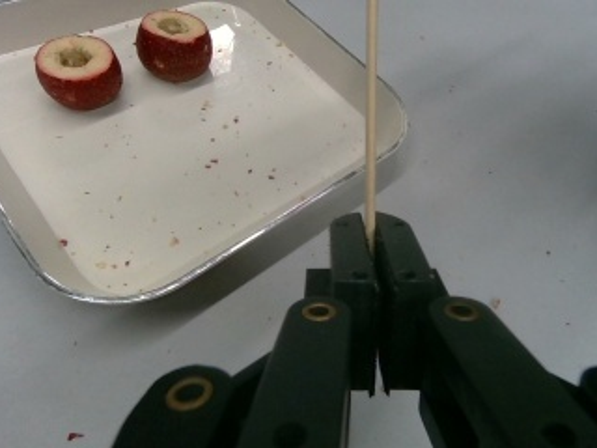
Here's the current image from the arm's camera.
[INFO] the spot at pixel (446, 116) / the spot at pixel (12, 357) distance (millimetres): 202
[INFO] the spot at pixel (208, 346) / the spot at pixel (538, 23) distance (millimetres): 297
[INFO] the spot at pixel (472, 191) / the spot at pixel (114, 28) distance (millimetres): 186
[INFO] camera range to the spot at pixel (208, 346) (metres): 0.130
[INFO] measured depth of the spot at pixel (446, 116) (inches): 8.0
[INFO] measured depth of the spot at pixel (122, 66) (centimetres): 18.7
